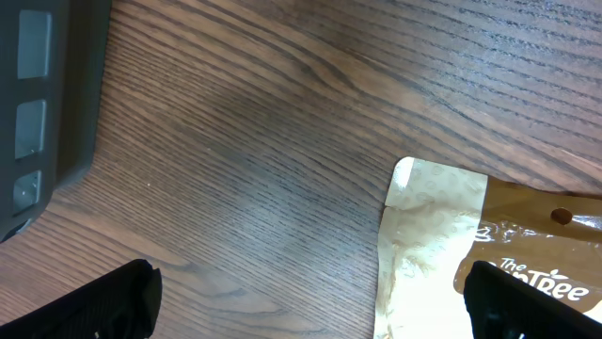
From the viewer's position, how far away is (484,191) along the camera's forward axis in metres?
0.148

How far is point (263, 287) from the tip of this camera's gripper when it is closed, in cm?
11.8

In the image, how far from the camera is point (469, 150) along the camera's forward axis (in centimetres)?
14.8

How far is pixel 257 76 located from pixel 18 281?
0.273m

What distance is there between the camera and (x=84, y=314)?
65mm

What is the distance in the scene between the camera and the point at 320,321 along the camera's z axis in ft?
0.666

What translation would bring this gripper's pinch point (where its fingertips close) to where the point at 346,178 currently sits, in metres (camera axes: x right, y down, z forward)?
(0.025, -0.029, 0.070)

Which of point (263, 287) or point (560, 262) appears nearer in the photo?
point (560, 262)

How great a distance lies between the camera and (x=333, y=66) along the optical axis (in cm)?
14.8

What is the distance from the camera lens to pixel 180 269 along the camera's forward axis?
0.212 m

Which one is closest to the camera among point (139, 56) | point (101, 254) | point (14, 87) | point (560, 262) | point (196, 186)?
point (14, 87)

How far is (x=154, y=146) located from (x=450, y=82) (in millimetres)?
164

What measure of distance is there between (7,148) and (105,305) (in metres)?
0.098

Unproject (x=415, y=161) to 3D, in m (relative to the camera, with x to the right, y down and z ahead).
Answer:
(0.057, -0.005, 0.155)

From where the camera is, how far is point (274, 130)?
0.540 ft

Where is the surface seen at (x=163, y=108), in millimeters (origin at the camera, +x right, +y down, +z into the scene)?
(-79, -35, 173)

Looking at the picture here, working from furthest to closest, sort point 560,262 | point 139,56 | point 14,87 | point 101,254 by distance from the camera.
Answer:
point 101,254 > point 139,56 > point 560,262 > point 14,87

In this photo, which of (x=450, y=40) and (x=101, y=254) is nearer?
(x=450, y=40)

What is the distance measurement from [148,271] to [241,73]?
0.106m

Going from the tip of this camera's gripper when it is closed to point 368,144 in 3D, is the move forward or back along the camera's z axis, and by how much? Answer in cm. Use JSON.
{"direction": "forward", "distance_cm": 6.2}

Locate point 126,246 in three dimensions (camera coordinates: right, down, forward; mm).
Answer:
(-125, 54, 214)

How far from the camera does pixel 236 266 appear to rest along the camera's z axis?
201 millimetres

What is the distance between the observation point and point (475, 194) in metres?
0.148

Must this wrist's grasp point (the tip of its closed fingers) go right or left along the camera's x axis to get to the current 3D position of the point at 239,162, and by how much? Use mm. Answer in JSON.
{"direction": "left", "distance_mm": 35}

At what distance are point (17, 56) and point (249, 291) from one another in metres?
0.171

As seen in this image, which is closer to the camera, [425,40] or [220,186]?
[425,40]

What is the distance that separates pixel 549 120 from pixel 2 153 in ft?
0.769
